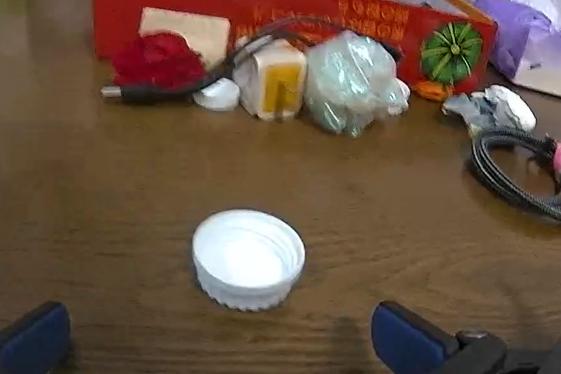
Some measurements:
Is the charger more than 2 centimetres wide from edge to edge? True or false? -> true
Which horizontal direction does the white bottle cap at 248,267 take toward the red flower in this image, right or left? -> left
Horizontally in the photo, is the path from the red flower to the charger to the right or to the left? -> right
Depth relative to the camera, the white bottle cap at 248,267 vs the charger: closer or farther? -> closer
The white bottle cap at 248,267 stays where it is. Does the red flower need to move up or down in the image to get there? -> down
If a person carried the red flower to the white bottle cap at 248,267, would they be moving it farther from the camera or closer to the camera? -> closer
